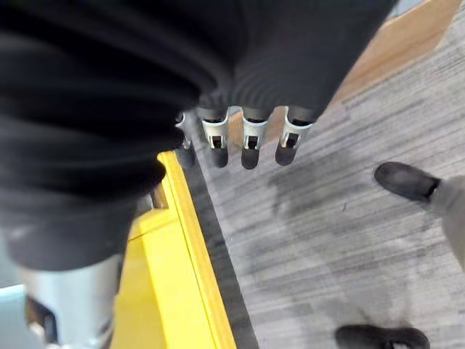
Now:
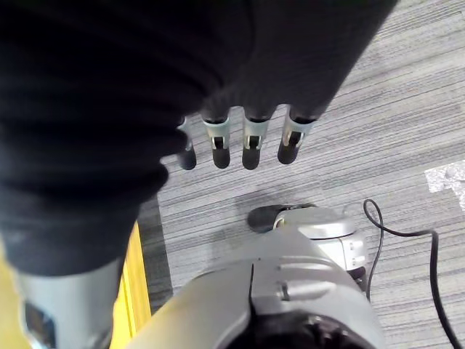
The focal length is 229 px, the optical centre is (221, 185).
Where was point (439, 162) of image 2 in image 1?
out of view
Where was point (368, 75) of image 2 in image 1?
out of view
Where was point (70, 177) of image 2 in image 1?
on the gripper
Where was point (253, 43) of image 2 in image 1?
on the gripper
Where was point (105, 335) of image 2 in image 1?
on the gripper
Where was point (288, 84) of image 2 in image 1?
on the gripper
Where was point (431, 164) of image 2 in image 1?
out of view
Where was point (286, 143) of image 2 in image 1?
on the gripper
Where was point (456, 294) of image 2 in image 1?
out of view
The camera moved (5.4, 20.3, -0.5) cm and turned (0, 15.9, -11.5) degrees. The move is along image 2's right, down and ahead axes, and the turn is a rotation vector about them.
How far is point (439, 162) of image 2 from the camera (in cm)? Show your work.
Same point in image 1: out of view, so can't triangulate
Estimated depth ≈ 58.1 cm
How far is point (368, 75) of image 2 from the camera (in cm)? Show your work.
Same point in image 1: out of view, so can't triangulate
Estimated depth ≈ 63.6 cm
